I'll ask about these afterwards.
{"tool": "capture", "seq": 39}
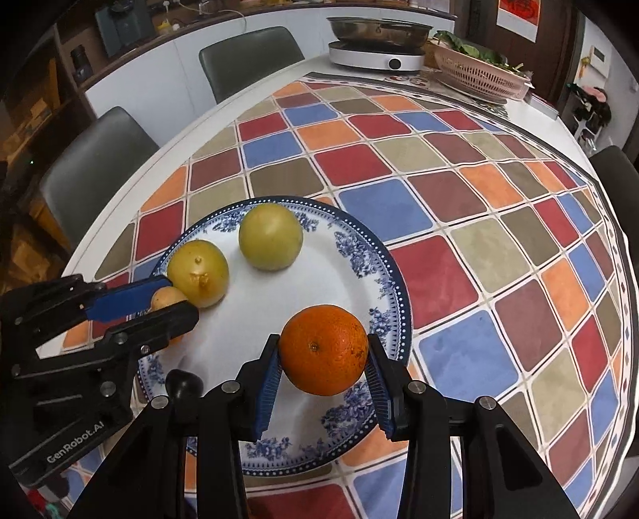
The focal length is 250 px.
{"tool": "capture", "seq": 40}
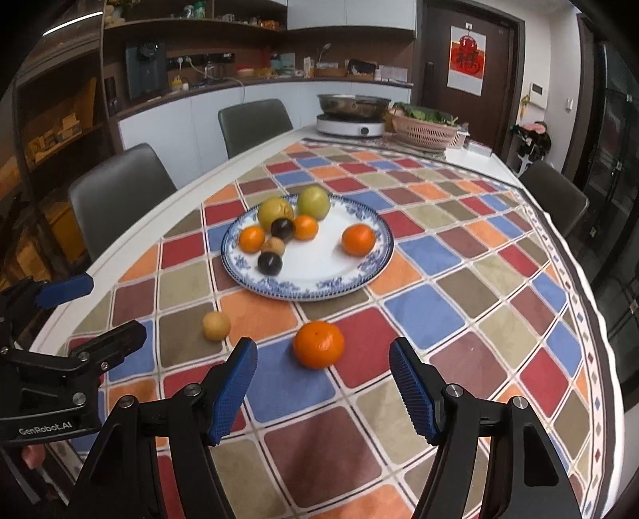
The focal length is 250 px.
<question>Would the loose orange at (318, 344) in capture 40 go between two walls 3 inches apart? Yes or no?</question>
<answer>Yes.</answer>
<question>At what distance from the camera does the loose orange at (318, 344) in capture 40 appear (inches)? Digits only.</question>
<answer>7</answer>
